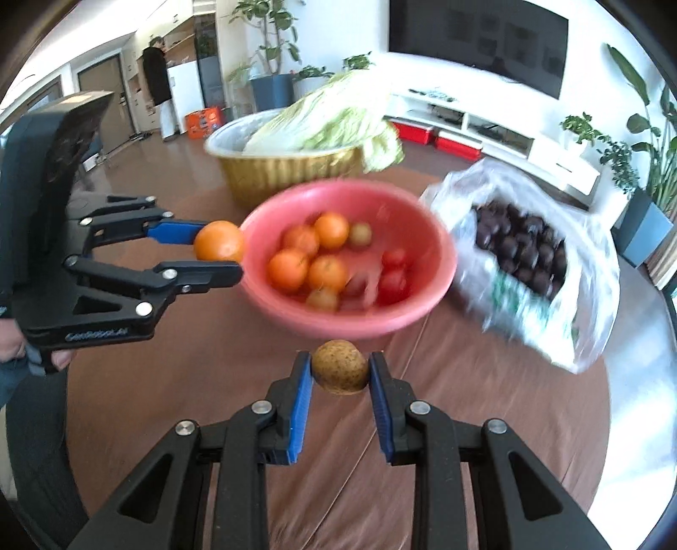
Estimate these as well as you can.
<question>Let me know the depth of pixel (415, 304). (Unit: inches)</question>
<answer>approximately 6.7 inches</answer>
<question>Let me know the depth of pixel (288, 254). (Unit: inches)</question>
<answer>approximately 9.1 inches</answer>
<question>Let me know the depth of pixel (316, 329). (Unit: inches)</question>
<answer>approximately 6.4 inches</answer>
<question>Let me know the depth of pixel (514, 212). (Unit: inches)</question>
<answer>approximately 10.7 inches</answer>
